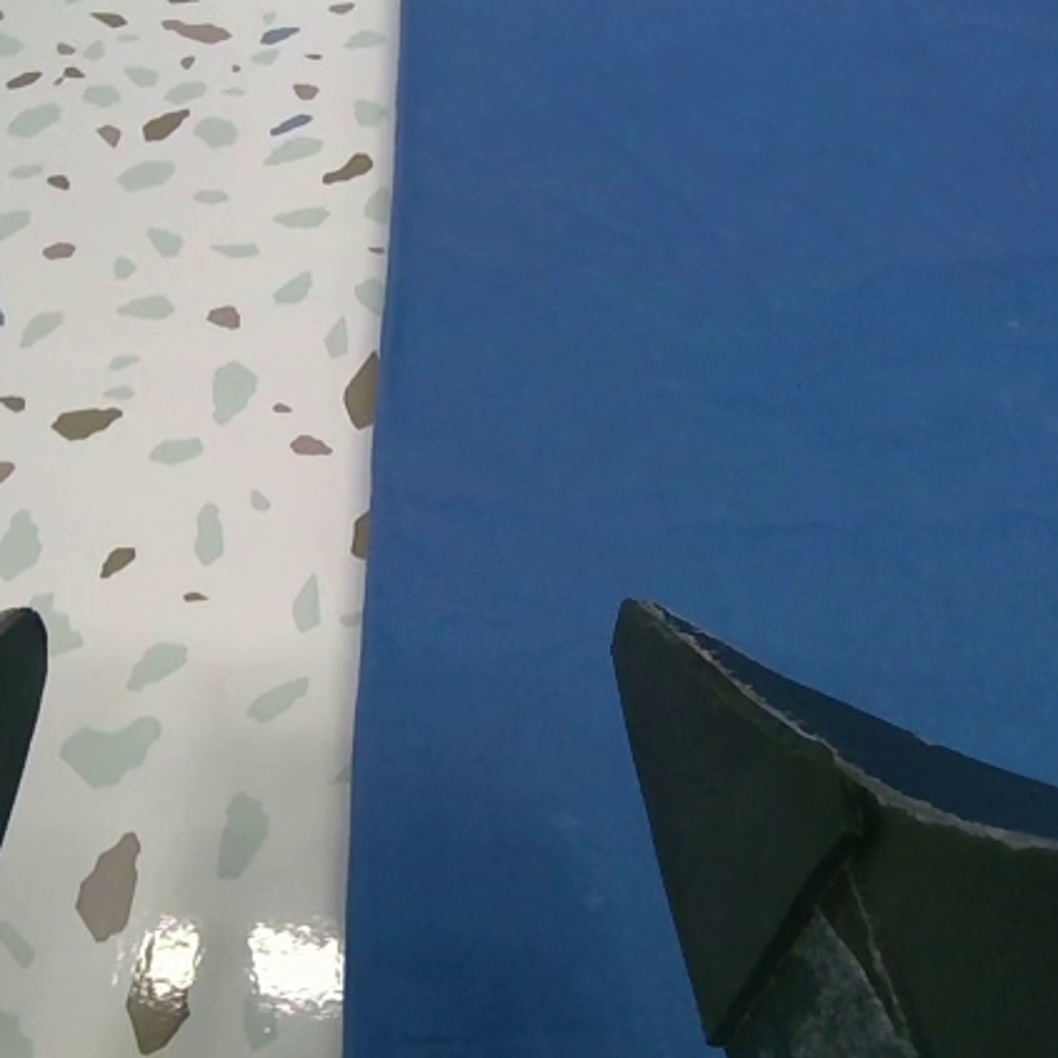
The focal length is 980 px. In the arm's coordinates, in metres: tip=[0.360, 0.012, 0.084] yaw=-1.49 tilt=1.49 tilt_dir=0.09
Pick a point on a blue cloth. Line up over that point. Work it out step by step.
Blue cloth: at (779, 343)
Going straight down, the gripper lands at: (374, 784)
Error right in the image ≈ 0.112 m
Error up in the image ≈ 0.116 m
Image right, in the arm's axes = (cos(yaw), sin(yaw)) = (cos(-1.49), sin(-1.49)) = (0.081, -0.997)
Image up, in the arm's axes = (-sin(yaw), cos(yaw)) = (0.997, 0.081)
Move = error right × image right + error up × image up = 0.112 × (0.081, -0.997) + 0.116 × (0.997, 0.081) = (0.125, -0.102) m
Goal = tip + move = (0.360, 0.012) + (0.125, -0.102) = (0.485, -0.090) m
Distance to move = √(0.125² + (-0.102)²) = 0.161 m
Lined up before the move (within 0.02 m)? 0.161 ≥ 0.02, so no
